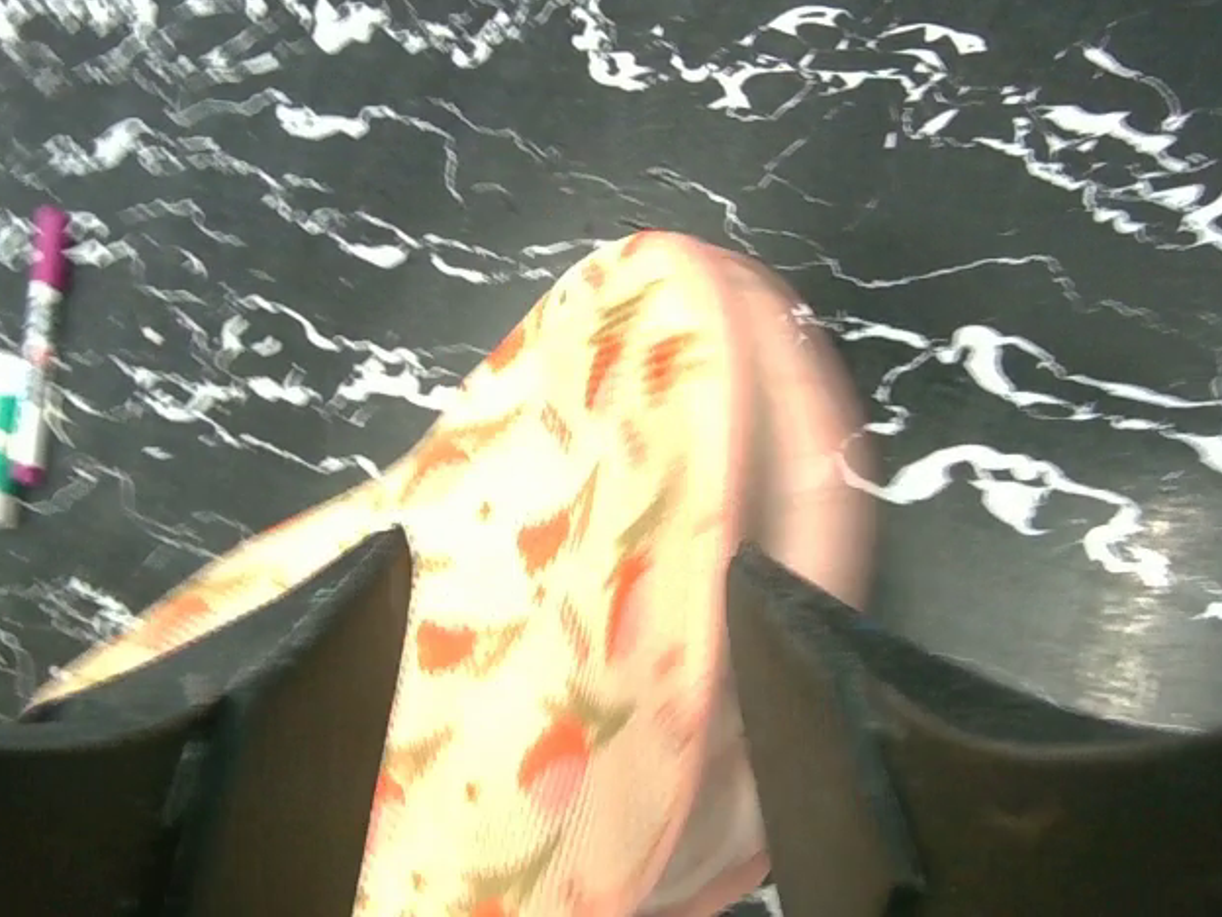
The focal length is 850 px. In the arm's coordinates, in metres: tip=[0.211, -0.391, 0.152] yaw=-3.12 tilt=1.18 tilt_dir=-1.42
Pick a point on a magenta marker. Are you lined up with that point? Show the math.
Magenta marker: pixel (26, 447)
Where the gripper would land, going straight down: (698, 628)
Error right in the image ≈ -0.308 m
Error up in the image ≈ 0.088 m
Image right, in the arm's axes = (cos(yaw), sin(yaw)) = (cos(-3.12), sin(-3.12)) = (-1.000, -0.022)
Image up, in the arm's axes = (-sin(yaw), cos(yaw)) = (0.022, -1.000)
Move = error right · image right + error up · image up = -0.308 · (-1.000, -0.022) + 0.088 · (0.022, -1.000) = (0.310, -0.081) m
Target = tip + move = (0.211, -0.391) + (0.310, -0.081) = (0.521, -0.472) m
Distance to move = √(0.310² + (-0.081)²) = 0.320 m
Lined up (within 0.02 m)? 0.320 ≥ 0.02, so no
